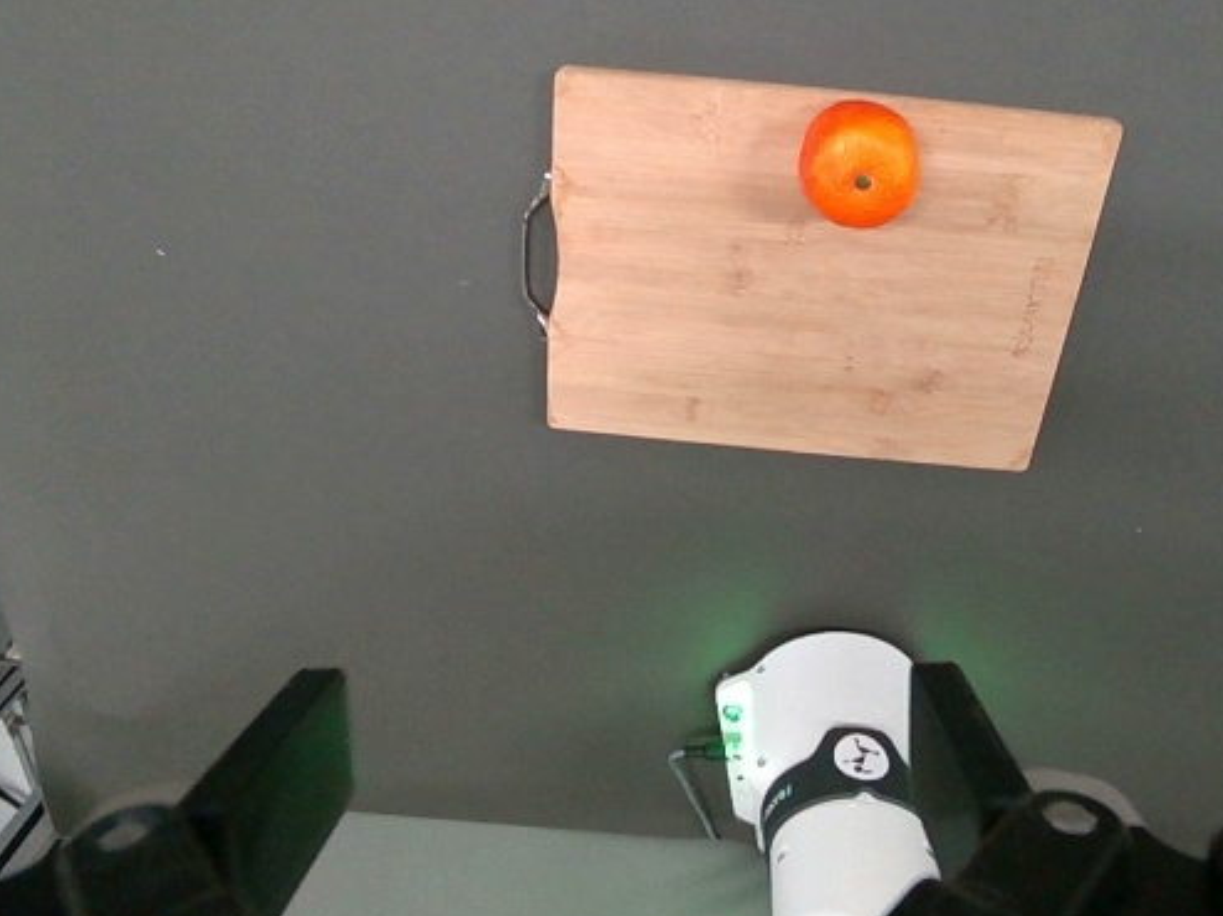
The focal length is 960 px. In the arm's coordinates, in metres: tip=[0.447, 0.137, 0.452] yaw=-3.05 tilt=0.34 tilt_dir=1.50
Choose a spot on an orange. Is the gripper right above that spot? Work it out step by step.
Orange: pixel (860, 149)
Spot straight below the gripper: (714, 158)
Offset right in the picture ≈ 0.079 m
Offset up in the picture ≈ 0.017 m
Picture right, in the arm's axes = (cos(yaw), sin(yaw)) = (cos(-3.05), sin(-3.05)) = (-0.996, -0.091)
Picture up, in the arm's axes = (-sin(yaw), cos(yaw)) = (0.091, -0.996)
Move = offset right × picture right + offset up × picture up = 0.079 × (-0.996, -0.091) + 0.017 × (0.091, -0.996) = (-0.077, -0.024) m
Target = tip + move = (0.447, 0.137) + (-0.077, -0.024) = (0.370, 0.113) m
Distance to move = √((-0.077)² + (-0.024)²) = 0.081 m
Lined up (within 0.02 m)? 0.081 ≥ 0.02, so no
